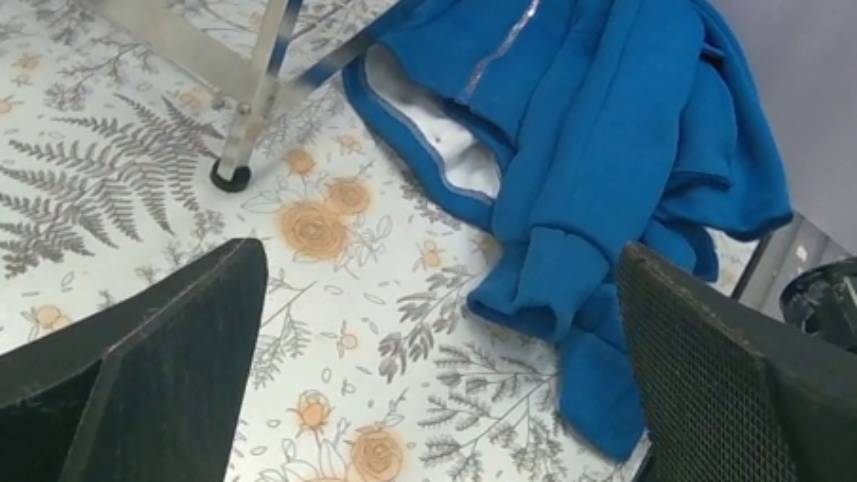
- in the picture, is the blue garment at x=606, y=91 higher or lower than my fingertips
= higher
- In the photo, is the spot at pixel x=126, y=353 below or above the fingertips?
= below
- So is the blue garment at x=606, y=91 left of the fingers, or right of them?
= right
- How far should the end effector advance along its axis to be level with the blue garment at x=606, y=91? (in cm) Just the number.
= 30.5
